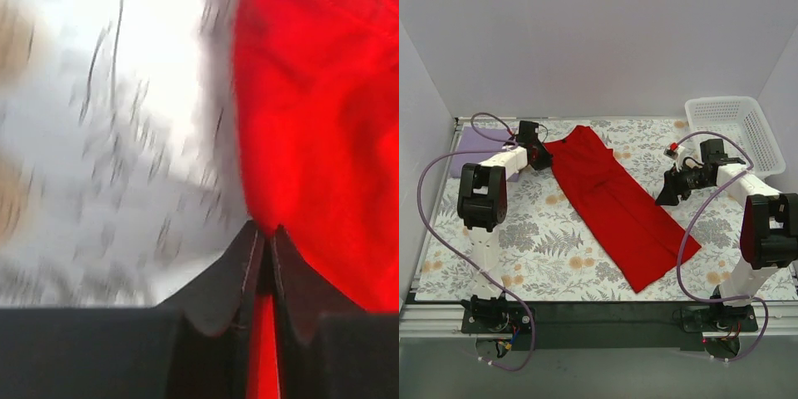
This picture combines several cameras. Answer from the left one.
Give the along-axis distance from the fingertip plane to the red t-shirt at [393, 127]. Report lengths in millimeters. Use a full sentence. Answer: The approach depth from the fingertips to the red t-shirt at [393, 127] is about 32mm.
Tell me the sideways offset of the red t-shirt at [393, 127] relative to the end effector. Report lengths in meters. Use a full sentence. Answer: The side offset from the fingertips to the red t-shirt at [393, 127] works out to 0.044m right.
